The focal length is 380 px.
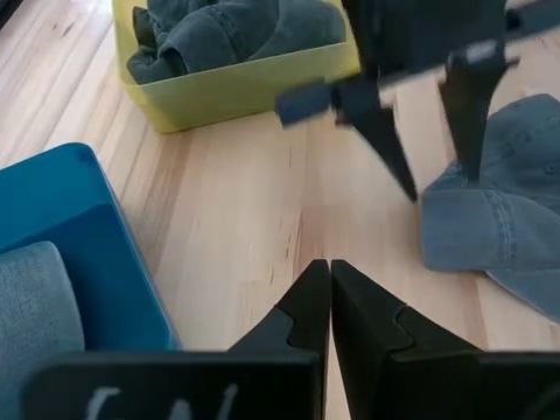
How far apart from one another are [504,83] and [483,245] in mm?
248

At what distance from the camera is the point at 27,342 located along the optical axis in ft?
0.786

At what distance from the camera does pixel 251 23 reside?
33.5 centimetres

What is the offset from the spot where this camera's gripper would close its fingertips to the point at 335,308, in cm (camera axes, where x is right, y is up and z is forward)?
(-0.2, -0.2, -2.2)

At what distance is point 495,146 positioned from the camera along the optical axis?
33.1cm

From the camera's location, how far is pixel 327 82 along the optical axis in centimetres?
22.4

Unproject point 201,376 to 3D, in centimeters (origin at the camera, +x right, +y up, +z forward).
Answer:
(-0.7, -1.5, 3.5)

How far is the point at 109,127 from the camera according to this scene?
0.389 m

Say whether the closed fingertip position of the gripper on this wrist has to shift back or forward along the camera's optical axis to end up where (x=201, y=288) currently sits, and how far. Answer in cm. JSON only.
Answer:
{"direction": "forward", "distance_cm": 18.8}

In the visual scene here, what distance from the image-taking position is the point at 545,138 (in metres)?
0.298

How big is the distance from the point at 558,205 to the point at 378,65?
0.604 ft

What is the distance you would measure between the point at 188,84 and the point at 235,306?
0.187 metres

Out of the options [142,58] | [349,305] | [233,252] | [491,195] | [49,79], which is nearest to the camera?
[349,305]

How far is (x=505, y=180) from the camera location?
1.042 feet

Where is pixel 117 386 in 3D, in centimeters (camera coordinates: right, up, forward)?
(-1.5, -1.6, 3.5)

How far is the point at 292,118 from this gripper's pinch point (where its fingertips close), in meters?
0.139

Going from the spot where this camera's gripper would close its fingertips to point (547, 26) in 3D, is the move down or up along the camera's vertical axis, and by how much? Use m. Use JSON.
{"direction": "up", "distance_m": 0.125}

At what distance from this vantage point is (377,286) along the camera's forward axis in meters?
0.084

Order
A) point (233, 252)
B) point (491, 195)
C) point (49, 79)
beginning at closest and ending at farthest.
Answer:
point (491, 195), point (233, 252), point (49, 79)

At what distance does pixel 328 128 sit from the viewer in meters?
0.380

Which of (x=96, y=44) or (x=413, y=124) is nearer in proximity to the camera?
(x=413, y=124)

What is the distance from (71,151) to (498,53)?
29.9 cm

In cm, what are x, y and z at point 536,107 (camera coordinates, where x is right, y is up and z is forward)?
(21.9, 8.7, 31.1)

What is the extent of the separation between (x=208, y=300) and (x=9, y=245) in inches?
6.84

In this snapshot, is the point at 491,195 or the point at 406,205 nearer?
the point at 491,195

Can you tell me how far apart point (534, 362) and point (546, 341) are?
11.86 inches
